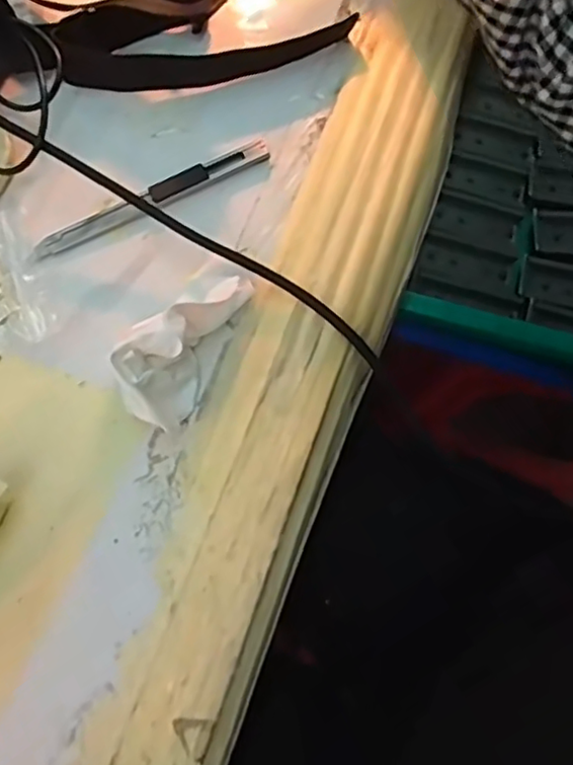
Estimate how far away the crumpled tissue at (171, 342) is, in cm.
30.3
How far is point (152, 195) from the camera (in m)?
0.341
